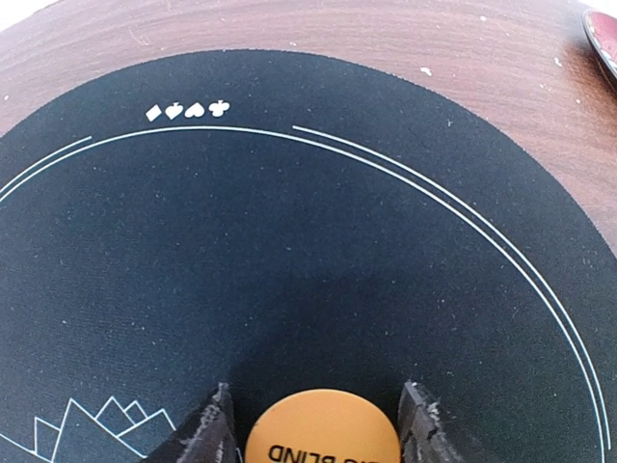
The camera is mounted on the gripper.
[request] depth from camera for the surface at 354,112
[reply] Around 131 mm.
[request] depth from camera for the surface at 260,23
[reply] Around 158 mm.
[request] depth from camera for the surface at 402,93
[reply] Around 136 mm.
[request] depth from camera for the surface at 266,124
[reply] Around 129 mm.
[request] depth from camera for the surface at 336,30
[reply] Around 155 mm.
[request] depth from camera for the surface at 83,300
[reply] Around 104 mm.
